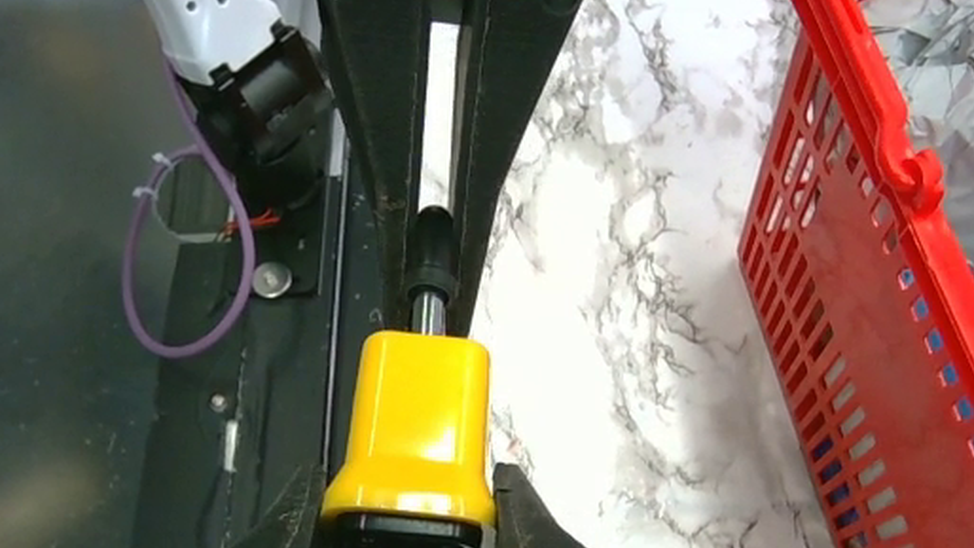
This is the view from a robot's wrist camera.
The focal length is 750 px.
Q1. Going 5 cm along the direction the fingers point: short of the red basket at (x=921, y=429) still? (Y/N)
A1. Y

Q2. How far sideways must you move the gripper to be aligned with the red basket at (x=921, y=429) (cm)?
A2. 21.9 right

